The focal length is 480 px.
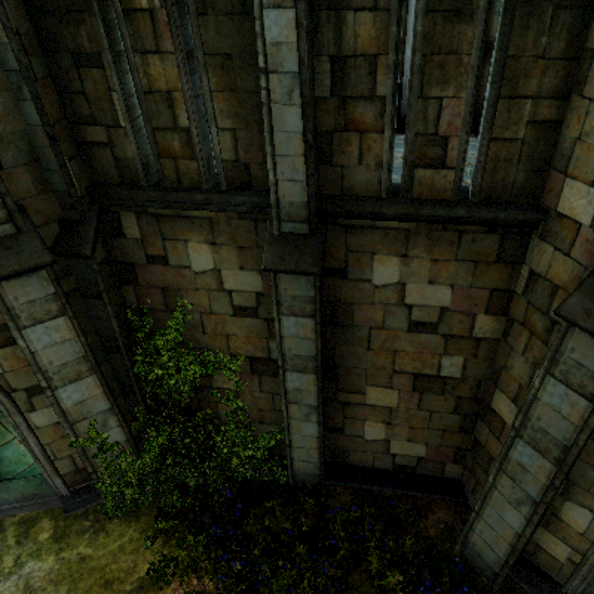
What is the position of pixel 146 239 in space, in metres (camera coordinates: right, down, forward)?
(-2.47, -0.87, 8.27)

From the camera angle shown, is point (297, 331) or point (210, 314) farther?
point (210, 314)

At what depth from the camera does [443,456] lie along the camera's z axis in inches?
355

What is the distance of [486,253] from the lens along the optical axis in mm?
6980

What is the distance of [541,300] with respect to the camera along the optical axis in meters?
6.63

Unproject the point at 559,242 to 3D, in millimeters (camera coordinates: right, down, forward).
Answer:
(3479, -684, 6235)

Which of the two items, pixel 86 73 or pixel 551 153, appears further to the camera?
pixel 86 73

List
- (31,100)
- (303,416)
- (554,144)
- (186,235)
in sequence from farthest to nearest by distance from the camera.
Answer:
(303,416), (186,235), (31,100), (554,144)

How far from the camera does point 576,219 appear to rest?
233 inches

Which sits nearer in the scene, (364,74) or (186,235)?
(364,74)

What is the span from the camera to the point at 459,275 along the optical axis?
7234mm

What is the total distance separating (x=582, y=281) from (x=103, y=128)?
684 cm

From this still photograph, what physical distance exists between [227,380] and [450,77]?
20.7ft

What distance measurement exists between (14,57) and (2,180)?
5.00 feet

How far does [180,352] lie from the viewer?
905 centimetres

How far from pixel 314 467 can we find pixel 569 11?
8037mm

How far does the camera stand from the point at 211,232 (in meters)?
7.91

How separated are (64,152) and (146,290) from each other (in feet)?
8.02

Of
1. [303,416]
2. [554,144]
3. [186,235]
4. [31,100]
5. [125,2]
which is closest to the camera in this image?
[554,144]

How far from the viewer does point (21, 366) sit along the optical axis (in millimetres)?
8329

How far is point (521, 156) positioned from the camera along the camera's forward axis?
628cm

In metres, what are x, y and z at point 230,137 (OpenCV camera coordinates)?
(-0.89, -2.16, 7.09)

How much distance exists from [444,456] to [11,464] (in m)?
9.68
